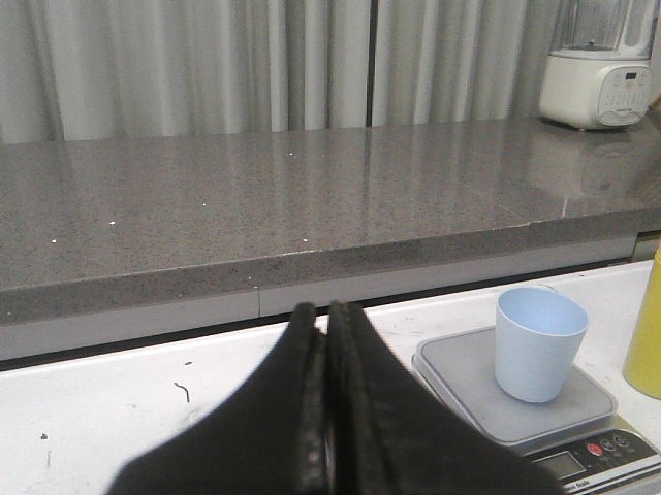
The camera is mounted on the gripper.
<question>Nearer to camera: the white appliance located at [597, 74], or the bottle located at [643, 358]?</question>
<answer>the bottle</answer>
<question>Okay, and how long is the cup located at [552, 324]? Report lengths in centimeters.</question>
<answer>approx. 10 cm</answer>
